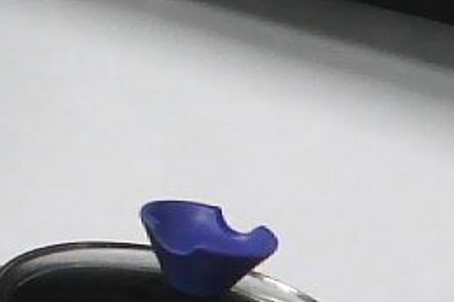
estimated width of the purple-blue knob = 52 mm.
